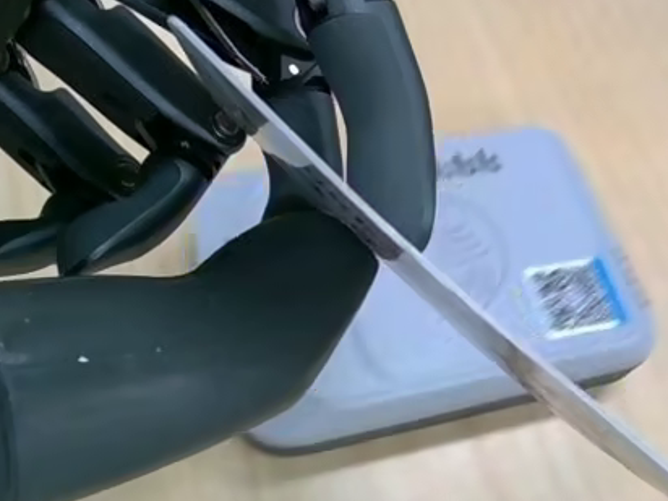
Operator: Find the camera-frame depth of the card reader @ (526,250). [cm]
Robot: 19
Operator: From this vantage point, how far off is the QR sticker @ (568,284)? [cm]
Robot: 19
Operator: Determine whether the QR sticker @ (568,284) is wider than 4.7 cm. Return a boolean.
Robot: false
